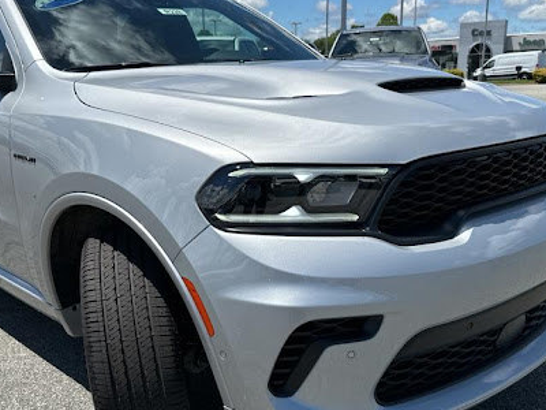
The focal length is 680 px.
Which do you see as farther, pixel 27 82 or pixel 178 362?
pixel 27 82

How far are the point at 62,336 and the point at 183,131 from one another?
6.35 ft

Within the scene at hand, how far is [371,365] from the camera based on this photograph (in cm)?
176

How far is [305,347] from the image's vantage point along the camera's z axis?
173cm

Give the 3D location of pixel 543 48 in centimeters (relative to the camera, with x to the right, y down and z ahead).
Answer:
(3048, -1754, 7946)

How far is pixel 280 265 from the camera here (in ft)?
5.45

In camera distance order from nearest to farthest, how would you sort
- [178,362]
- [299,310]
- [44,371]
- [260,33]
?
[299,310]
[178,362]
[44,371]
[260,33]

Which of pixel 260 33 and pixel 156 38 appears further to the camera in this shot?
pixel 260 33

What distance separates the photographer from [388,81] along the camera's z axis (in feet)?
7.48

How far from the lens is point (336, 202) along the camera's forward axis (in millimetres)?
1745

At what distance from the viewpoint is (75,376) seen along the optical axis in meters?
2.93

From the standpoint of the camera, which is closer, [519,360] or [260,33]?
[519,360]

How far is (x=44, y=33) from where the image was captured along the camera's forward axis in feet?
8.76

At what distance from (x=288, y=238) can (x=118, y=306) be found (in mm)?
620

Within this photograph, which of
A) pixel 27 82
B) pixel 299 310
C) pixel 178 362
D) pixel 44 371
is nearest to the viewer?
pixel 299 310

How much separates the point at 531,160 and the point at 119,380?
1.45m

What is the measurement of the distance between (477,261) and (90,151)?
1185 millimetres

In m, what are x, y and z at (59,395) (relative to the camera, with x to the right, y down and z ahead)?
(-0.90, 0.80, 2.76)

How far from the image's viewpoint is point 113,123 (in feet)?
6.75

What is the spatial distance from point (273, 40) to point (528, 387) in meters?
2.04

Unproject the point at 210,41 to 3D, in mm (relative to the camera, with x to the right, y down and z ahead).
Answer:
(-292, -759, 3191)

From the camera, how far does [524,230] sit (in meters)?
2.03

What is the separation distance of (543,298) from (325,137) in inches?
38.0
